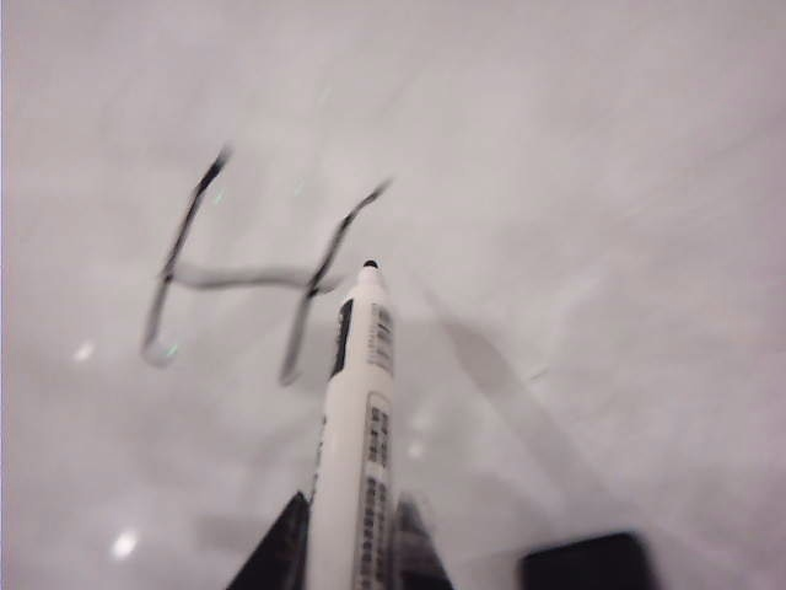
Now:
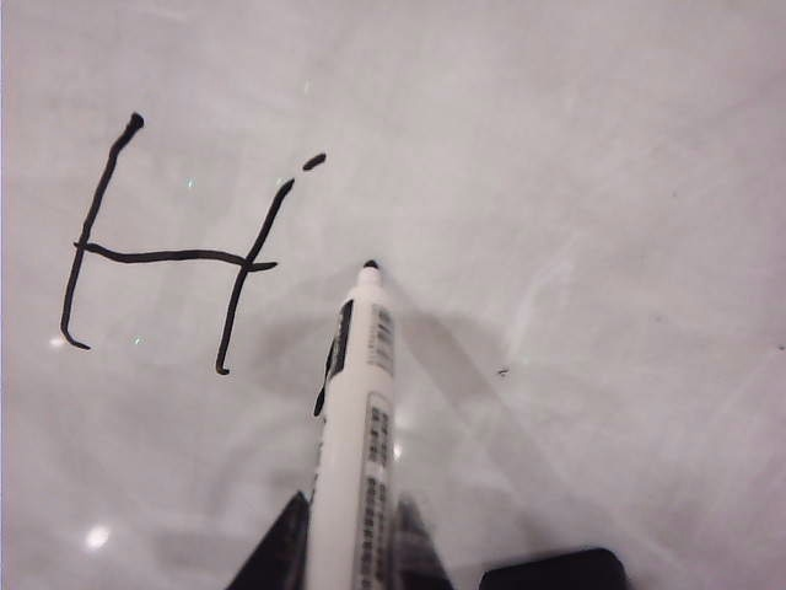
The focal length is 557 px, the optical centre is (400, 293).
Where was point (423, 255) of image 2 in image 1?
[465, 275]
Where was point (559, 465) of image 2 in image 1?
[590, 457]
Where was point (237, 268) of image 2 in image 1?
[300, 291]
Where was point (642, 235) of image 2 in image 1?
[658, 254]
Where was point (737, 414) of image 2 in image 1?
[746, 407]
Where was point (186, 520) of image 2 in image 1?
[250, 520]
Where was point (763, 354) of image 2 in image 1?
[766, 354]
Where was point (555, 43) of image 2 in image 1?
[578, 95]
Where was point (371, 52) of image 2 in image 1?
[420, 105]
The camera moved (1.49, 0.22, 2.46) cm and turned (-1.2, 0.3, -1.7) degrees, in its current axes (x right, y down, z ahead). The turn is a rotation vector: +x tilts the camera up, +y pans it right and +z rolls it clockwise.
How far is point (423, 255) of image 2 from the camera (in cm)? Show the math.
In image 1: (465, 275)
Lens distortion: small
With the camera's turn undone = (465, 275) rotated by (1.2, -0.3, 1.7) degrees = (463, 265)
Parallax in x = 463 - 423 = 40 px
Pixels from centre = 463 - 400 = 63 px
Depth = (focal length · move right - pixels from centre · move ahead) / parallax = (557 · 1.49 - 63 · 2.46) / 40 = (829.93 - 154.98) / 40 = 674.95 / 40 = 16.9 cm
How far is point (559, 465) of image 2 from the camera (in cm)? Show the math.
In image 1: (590, 457)
Lens distortion: small
With the camera's turn undone = (590, 457) rotated by (1.2, -0.3, 1.7) degrees = (581, 450)
Parallax in x = 581 - 559 = 22 px
Pixels from centre = 581 - 400 = 181 px
Depth = (focal length · move right - pixels from centre · move ahead) / parallax = (557 · 1.49 - 181 · 2.46) / 22 = (829.93 - 445.26) / 22 = 384.67 / 22 = 17.5 cm
